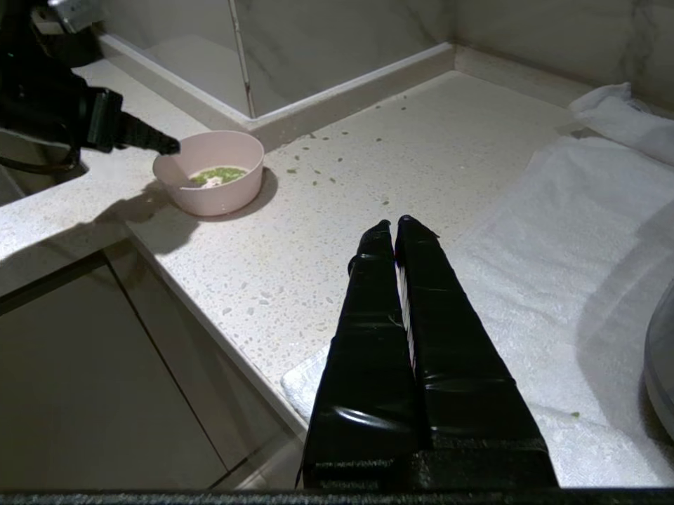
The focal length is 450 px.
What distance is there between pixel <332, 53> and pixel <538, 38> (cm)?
Somewhere around 30.7 centimeters.

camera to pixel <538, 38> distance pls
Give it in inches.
Roughly 25.7 inches.

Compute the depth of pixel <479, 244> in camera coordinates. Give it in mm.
I'd estimate 441 millimeters.

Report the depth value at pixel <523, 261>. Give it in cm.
Its depth is about 42.2 centimeters.

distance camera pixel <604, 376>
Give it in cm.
Close to 33.2 centimeters.

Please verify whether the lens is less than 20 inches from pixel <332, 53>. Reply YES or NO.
NO

